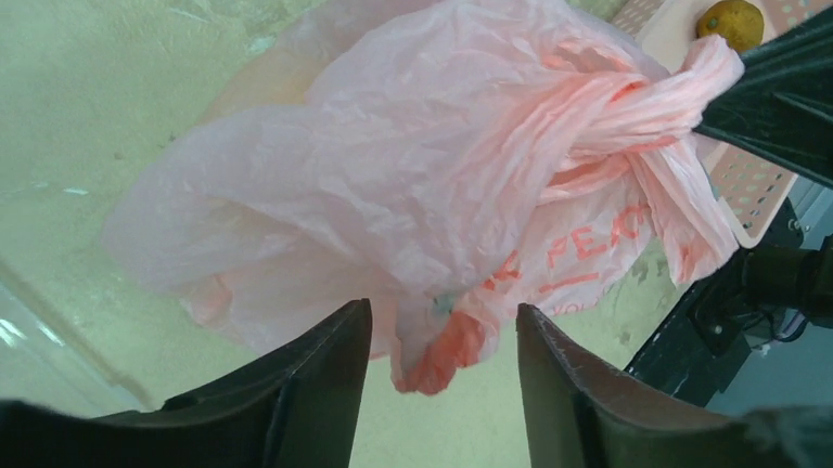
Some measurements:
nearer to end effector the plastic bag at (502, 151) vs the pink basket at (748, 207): The plastic bag.
